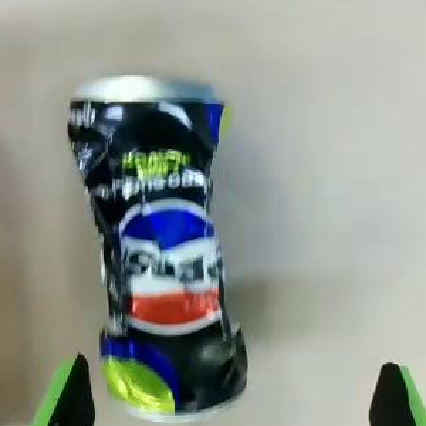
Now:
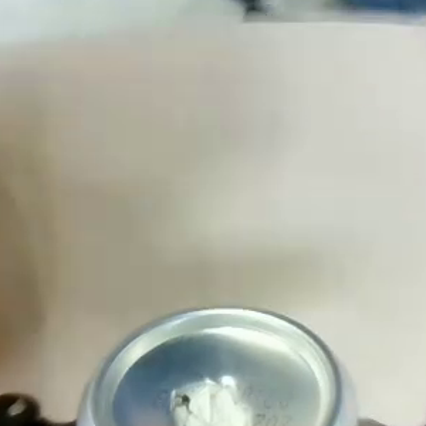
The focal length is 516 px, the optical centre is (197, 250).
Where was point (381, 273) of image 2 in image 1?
[363, 208]
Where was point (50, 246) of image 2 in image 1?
[34, 183]
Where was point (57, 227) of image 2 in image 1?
[41, 164]
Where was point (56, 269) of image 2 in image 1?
[39, 207]
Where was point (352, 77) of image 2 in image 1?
[313, 14]
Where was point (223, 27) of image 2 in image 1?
out of view
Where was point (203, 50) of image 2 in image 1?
out of view
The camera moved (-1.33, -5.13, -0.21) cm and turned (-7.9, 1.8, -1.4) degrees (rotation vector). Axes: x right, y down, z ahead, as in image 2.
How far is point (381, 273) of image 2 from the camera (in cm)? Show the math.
In image 1: (363, 208)
Lens distortion: too large to triangulate
Depth by eye ≈ 19.8 cm
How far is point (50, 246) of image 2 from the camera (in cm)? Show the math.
In image 1: (34, 183)
Lens distortion: too large to triangulate
Depth by eye ≈ 18.5 cm
